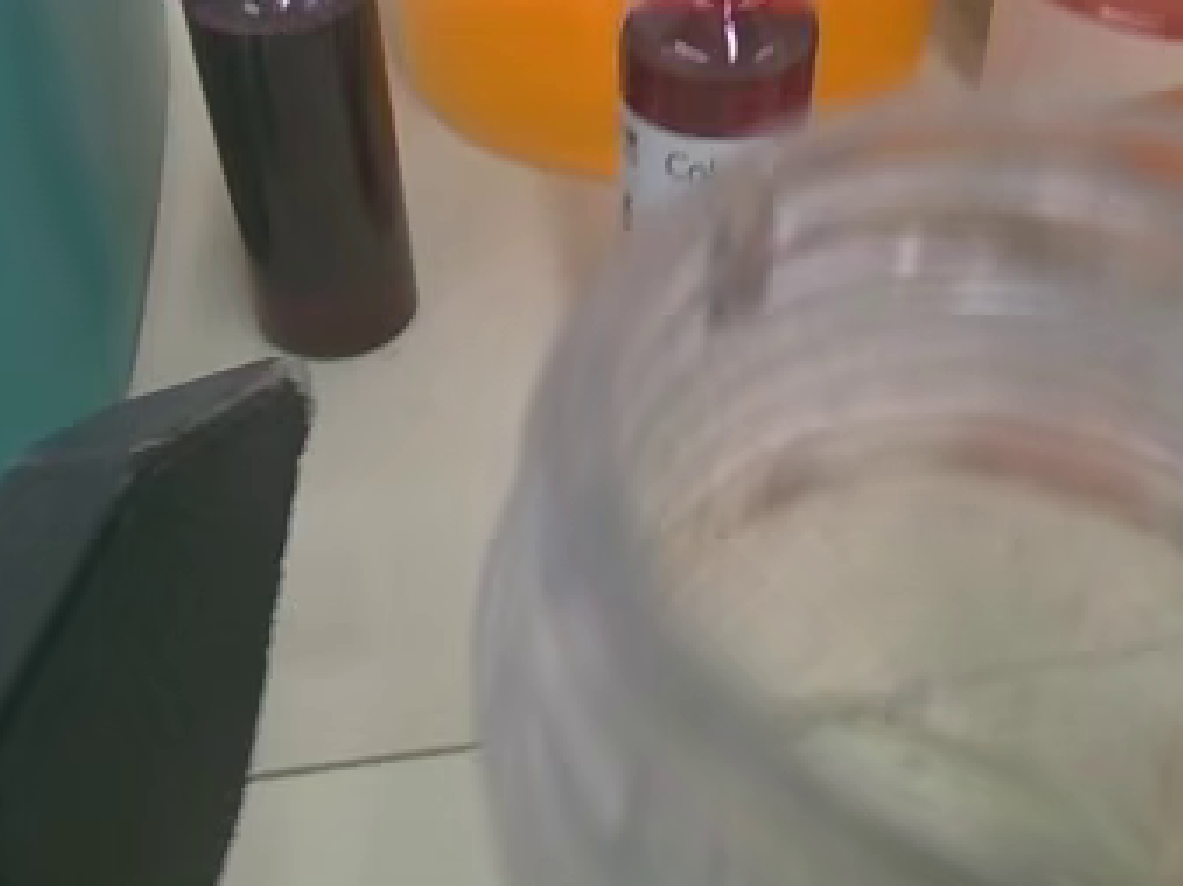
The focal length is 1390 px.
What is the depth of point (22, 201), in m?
0.235
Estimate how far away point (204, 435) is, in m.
0.076
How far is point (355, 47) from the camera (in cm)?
27.6
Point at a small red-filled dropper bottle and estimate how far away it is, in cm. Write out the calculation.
Location: (285, 15)
Endpoints: (193, 49), (377, 7)
Size in pixels = √((377 − 193)² + (49 − 7)²) = 189 px
Real size ≈ 3.6 cm
Distance from the camera = focal length × real size ÷ size in pixels = 1390 × 3.6 ÷ 189 = 26.5 cm
